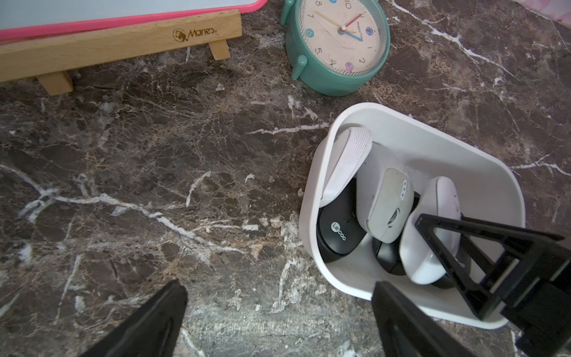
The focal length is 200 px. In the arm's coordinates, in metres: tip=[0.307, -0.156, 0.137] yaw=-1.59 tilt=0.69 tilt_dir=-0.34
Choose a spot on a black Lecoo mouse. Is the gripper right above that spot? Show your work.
Black Lecoo mouse: pixel (336, 231)
Spot straight below the gripper: (249, 250)
Error right in the image ≈ 0.083 m
Error up in the image ≈ 0.019 m
Image right, in the arm's axes = (cos(yaw), sin(yaw)) = (cos(-1.59), sin(-1.59)) = (-0.019, -1.000)
Image up, in the arm's axes = (-sin(yaw), cos(yaw)) = (1.000, -0.019)
Move = error right × image right + error up × image up = 0.083 × (-0.019, -1.000) + 0.019 × (1.000, -0.019) = (0.017, -0.083) m
New position = tip + move = (0.307, -0.156) + (0.017, -0.083) = (0.324, -0.239) m
Length of the move = √(0.017² + (-0.083)²) = 0.085 m
Lined up (within 0.02 m)? 0.085 ≥ 0.02, so no
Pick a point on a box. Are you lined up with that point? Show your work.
Box: pixel (312, 192)
Spot straight below the gripper: (249, 250)
Error right in the image ≈ 0.048 m
Error up in the image ≈ 0.053 m
Image right, in the arm's axes = (cos(yaw), sin(yaw)) = (cos(-1.59), sin(-1.59)) = (-0.019, -1.000)
Image up, in the arm's axes = (-sin(yaw), cos(yaw)) = (1.000, -0.019)
Move = error right × image right + error up × image up = 0.048 × (-0.019, -1.000) + 0.053 × (1.000, -0.019) = (0.052, -0.049) m
New position = tip + move = (0.307, -0.156) + (0.052, -0.049) = (0.359, -0.205) m
Length of the move = √(0.052² + (-0.049)²) = 0.071 m
Lined up (within 0.02 m)? 0.071 ≥ 0.02, so no
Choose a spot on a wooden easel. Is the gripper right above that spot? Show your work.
Wooden easel: pixel (117, 40)
Spot straight below the gripper: (249, 250)
Error right in the image ≈ -0.113 m
Error up in the image ≈ 0.159 m
Image right, in the arm's axes = (cos(yaw), sin(yaw)) = (cos(-1.59), sin(-1.59)) = (-0.019, -1.000)
Image up, in the arm's axes = (-sin(yaw), cos(yaw)) = (1.000, -0.019)
Move = error right × image right + error up × image up = -0.113 × (-0.019, -1.000) + 0.159 × (1.000, -0.019) = (0.161, 0.110) m
New position = tip + move = (0.307, -0.156) + (0.161, 0.110) = (0.468, -0.046) m
Length of the move = √(0.161² + 0.110²) = 0.195 m
Lined up (within 0.02 m)? 0.195 ≥ 0.02, so no
